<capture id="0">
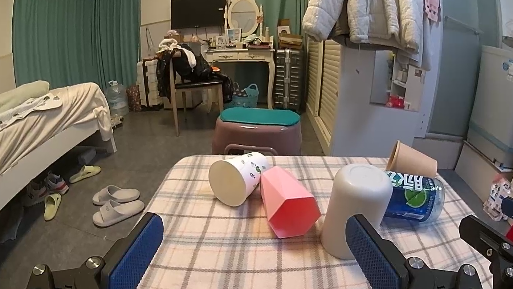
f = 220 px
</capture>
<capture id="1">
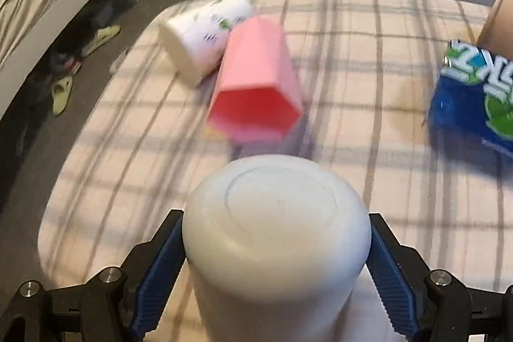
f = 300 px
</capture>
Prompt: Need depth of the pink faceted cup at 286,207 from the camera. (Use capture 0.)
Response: 25.1 centimetres

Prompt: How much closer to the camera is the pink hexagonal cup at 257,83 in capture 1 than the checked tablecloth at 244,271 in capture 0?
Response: 3.7 centimetres

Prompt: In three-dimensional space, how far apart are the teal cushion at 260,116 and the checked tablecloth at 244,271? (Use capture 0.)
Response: 68.9 centimetres

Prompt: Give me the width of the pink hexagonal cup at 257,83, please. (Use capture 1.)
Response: 6.1 centimetres

